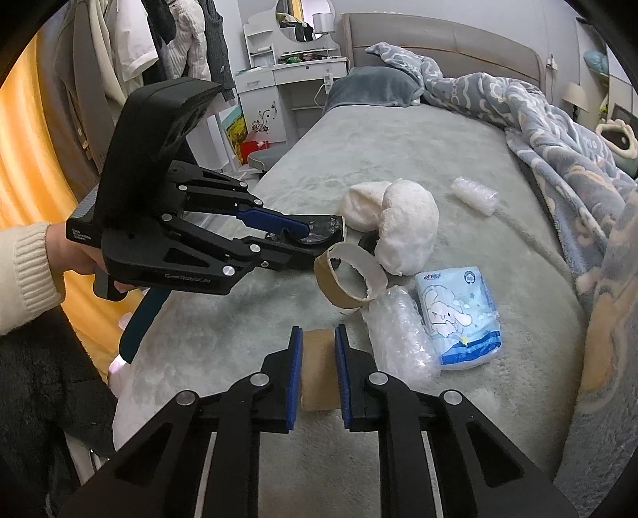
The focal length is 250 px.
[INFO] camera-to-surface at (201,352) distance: 16.6 centimetres
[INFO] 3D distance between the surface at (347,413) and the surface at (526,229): 29.9 centimetres
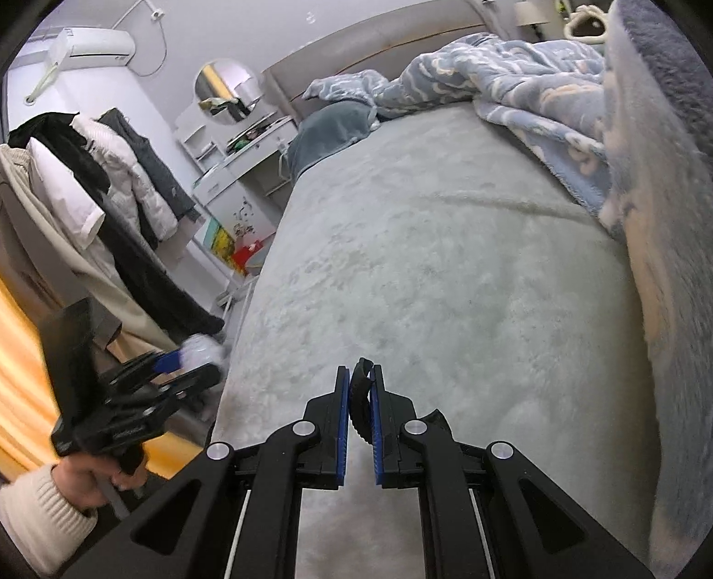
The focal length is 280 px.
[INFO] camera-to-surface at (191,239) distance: 126.6 centimetres
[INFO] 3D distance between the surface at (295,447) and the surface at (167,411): 14.3 centimetres
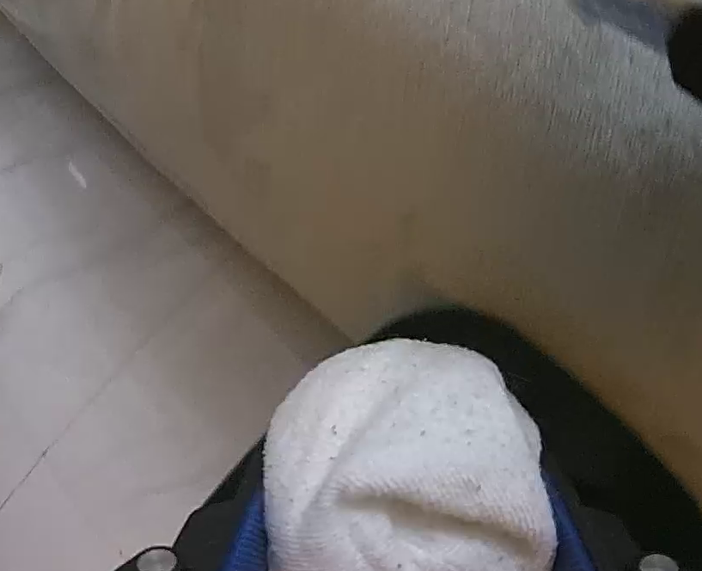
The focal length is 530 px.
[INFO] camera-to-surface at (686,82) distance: 6.6 centimetres
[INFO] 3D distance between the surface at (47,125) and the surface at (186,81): 52.6 centimetres
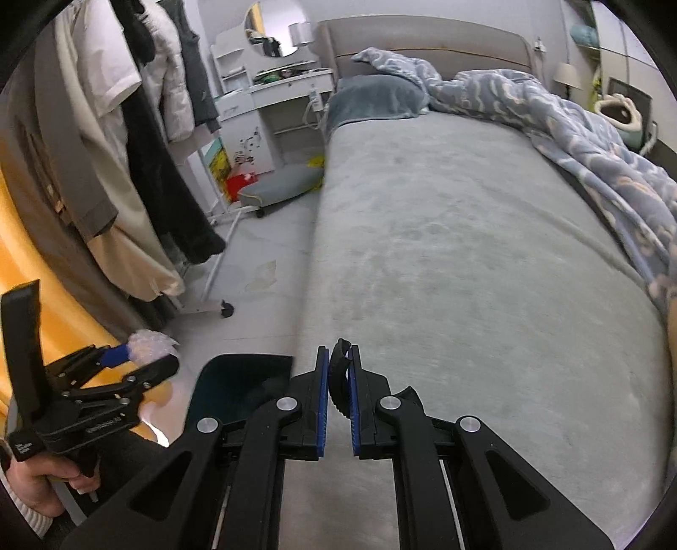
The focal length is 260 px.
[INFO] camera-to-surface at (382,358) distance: 19.5 centimetres
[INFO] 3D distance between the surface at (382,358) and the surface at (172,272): 61.8 centimetres
